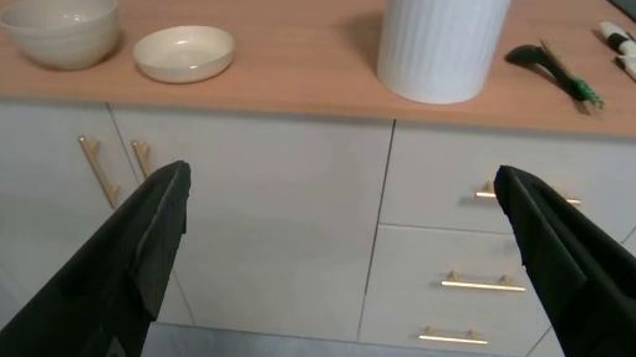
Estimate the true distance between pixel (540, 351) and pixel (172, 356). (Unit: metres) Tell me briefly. Straight-line distance, pixel (540, 351) to pixel (172, 356): 0.943 m.
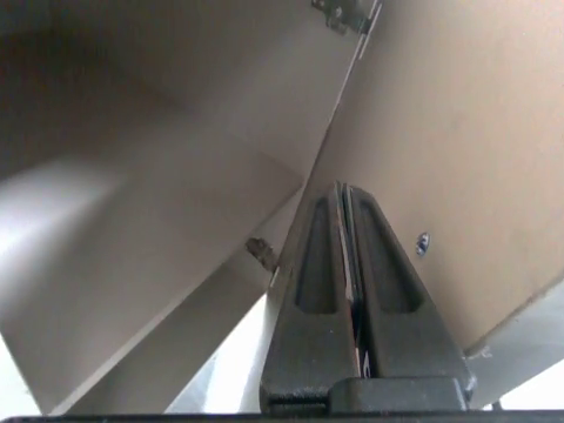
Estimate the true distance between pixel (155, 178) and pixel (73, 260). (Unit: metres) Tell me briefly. Straight-line distance, pixel (155, 178) to pixel (73, 260): 0.134 m.
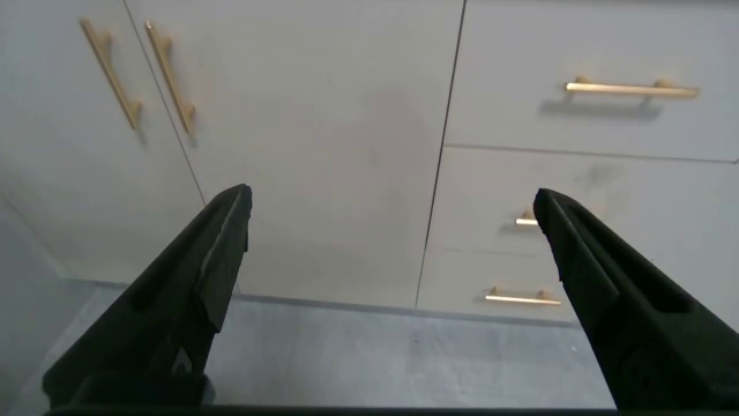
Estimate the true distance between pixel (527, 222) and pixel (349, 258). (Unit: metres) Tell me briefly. Straight-line distance, pixel (527, 222) to pixel (349, 258): 0.344 m.
